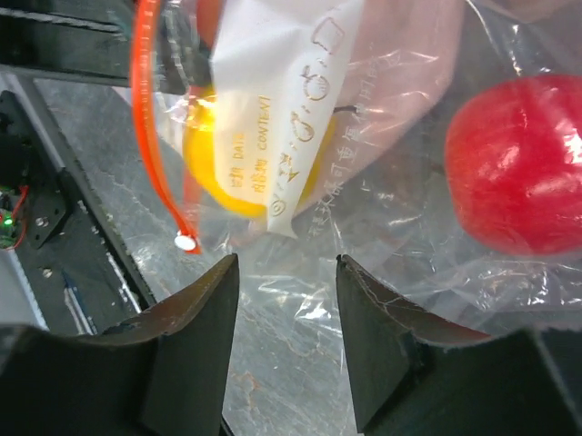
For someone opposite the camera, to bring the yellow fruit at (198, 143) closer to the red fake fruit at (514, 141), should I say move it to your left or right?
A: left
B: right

A: left

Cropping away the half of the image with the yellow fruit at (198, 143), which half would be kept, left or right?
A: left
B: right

B: right

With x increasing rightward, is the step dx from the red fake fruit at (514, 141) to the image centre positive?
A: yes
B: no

B: no

